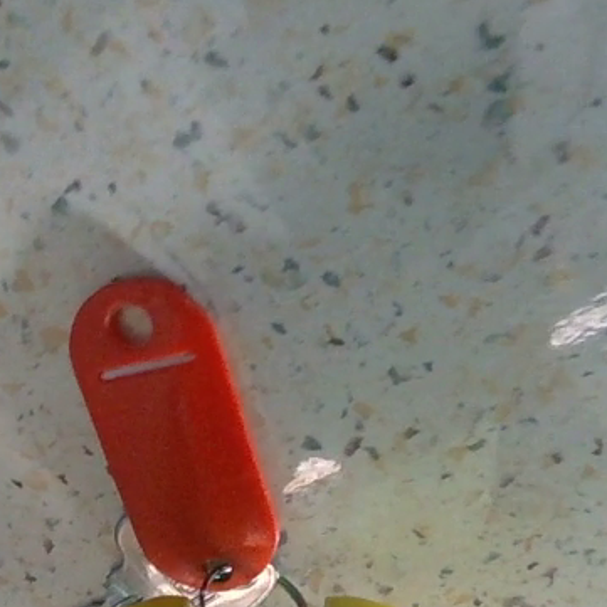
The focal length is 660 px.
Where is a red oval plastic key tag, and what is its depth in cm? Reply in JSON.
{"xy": [148, 358], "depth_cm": 8.9}
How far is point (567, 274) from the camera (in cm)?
7.8
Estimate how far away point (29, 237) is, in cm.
8.8
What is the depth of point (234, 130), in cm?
7.8
